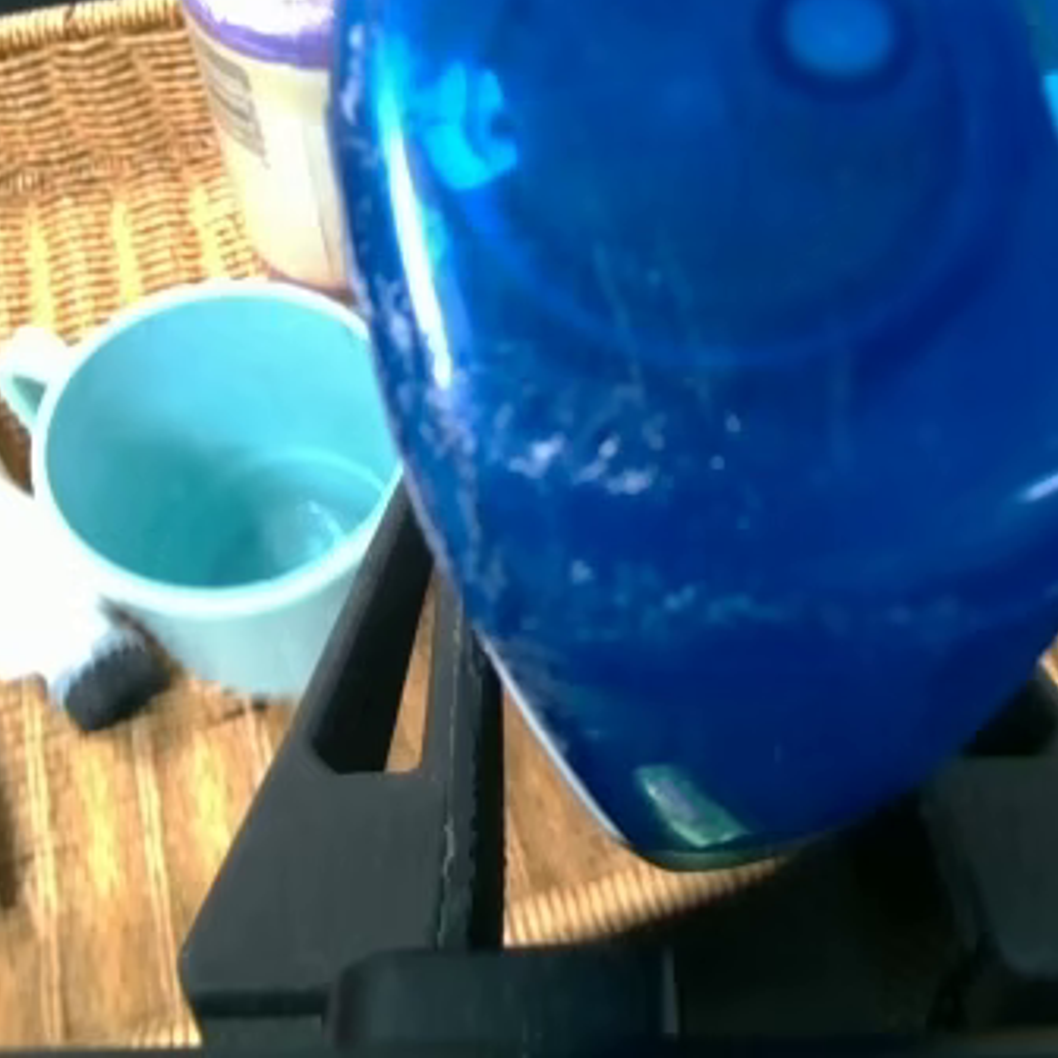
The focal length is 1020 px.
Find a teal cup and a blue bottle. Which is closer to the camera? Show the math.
Teal cup: at (206, 417), depth ≈ 26.2 cm
Blue bottle: at (766, 259), depth ≈ 5.3 cm
Depths: 5.3 < 26.2
Closer to the camera: blue bottle
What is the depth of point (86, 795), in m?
0.277
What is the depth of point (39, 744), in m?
0.282
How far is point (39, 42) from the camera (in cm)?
32.4
